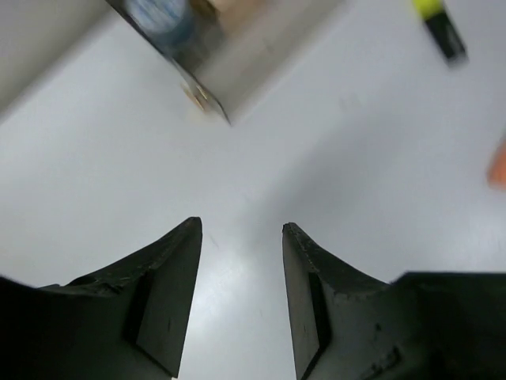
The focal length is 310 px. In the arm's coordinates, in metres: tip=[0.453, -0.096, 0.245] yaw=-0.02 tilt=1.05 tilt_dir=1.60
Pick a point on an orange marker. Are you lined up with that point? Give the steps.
Orange marker: pixel (498, 166)
Going straight down, the gripper lands at: (264, 237)
Error right in the picture ≈ 0.272 m
Error up in the picture ≈ 0.080 m
Picture right, in the arm's axes = (cos(yaw), sin(yaw)) = (cos(-0.02), sin(-0.02)) = (1.000, -0.020)
Picture up, in the arm's axes = (-sin(yaw), cos(yaw)) = (0.020, 1.000)
Move = error right × picture right + error up × picture up = 0.272 × (1.000, -0.020) + 0.080 × (0.020, 1.000) = (0.274, 0.075) m
New position = tip + move = (0.453, -0.096) + (0.274, 0.075) = (0.727, -0.021) m
Length of the move = √(0.274² + 0.075²) = 0.284 m
Lined up (within 0.02 m)? 0.284 ≥ 0.02, so no
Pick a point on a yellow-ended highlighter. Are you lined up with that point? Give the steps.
Yellow-ended highlighter: pixel (438, 23)
Going straight down, the gripper lands at: (264, 237)
Error right in the picture ≈ 0.214 m
Error up in the picture ≈ 0.257 m
Picture right, in the arm's axes = (cos(yaw), sin(yaw)) = (cos(-0.02), sin(-0.02)) = (1.000, -0.020)
Picture up, in the arm's axes = (-sin(yaw), cos(yaw)) = (0.020, 1.000)
Move = error right × picture right + error up × picture up = 0.214 × (1.000, -0.020) + 0.257 × (0.020, 1.000) = (0.219, 0.253) m
New position = tip + move = (0.453, -0.096) + (0.219, 0.253) = (0.672, 0.157) m
Length of the move = √(0.219² + 0.253²) = 0.335 m
Lined up (within 0.02 m)? 0.335 ≥ 0.02, so no
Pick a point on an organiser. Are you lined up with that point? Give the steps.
Organiser: pixel (237, 64)
Going straight down, the gripper lands at: (264, 237)
Error right in the picture ≈ -0.034 m
Error up in the picture ≈ 0.220 m
Picture right, in the arm's axes = (cos(yaw), sin(yaw)) = (cos(-0.02), sin(-0.02)) = (1.000, -0.020)
Picture up, in the arm's axes = (-sin(yaw), cos(yaw)) = (0.020, 1.000)
Move = error right × picture right + error up × picture up = -0.034 × (1.000, -0.020) + 0.220 × (0.020, 1.000) = (-0.030, 0.221) m
New position = tip + move = (0.453, -0.096) + (-0.030, 0.221) = (0.423, 0.125) m
Length of the move = √((-0.030)² + 0.221²) = 0.223 m
Lined up (within 0.02 m)? 0.223 ≥ 0.02, so no
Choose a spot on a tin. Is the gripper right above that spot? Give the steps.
Tin: pixel (163, 15)
Going straight down, the gripper lands at: (264, 237)
Error right in the picture ≈ -0.106 m
Error up in the picture ≈ 0.237 m
Picture right, in the arm's axes = (cos(yaw), sin(yaw)) = (cos(-0.02), sin(-0.02)) = (1.000, -0.020)
Picture up, in the arm's axes = (-sin(yaw), cos(yaw)) = (0.020, 1.000)
Move = error right × picture right + error up × picture up = -0.106 × (1.000, -0.020) + 0.237 × (0.020, 1.000) = (-0.101, 0.239) m
New position = tip + move = (0.453, -0.096) + (-0.101, 0.239) = (0.352, 0.143) m
Length of the move = √((-0.101)² + 0.239²) = 0.259 m
Lined up (within 0.02 m)? 0.259 ≥ 0.02, so no
